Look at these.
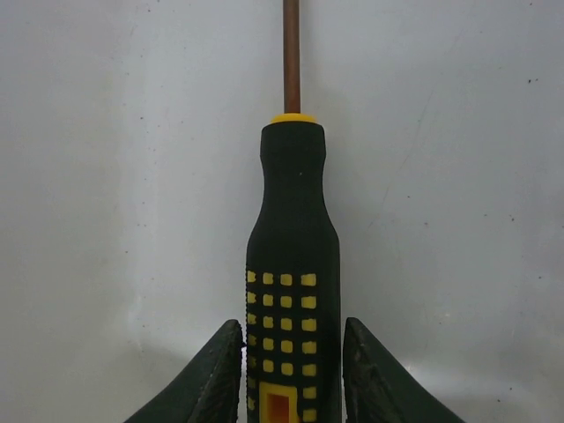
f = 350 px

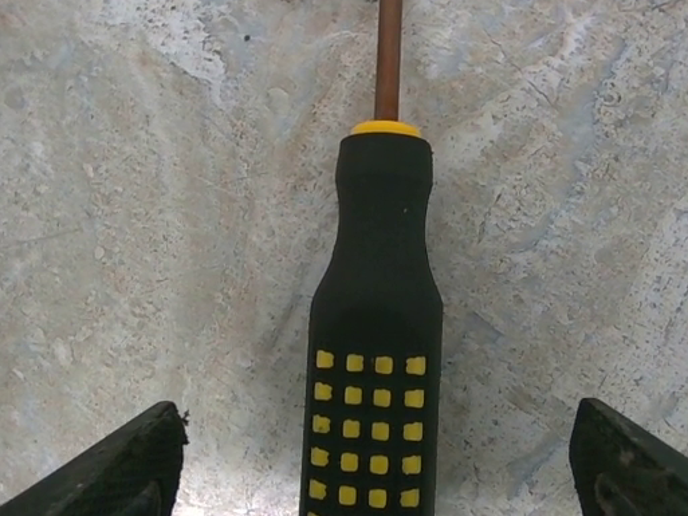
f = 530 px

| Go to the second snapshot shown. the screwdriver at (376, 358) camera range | 89 mm |
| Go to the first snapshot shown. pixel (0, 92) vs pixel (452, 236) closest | pixel (452, 236) |
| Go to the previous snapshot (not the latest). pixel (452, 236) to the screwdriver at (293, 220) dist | 53 mm |
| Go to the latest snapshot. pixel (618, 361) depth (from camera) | 107 mm |
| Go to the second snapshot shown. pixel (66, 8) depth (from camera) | 122 mm |
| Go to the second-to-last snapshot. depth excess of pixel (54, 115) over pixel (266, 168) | 39 mm |
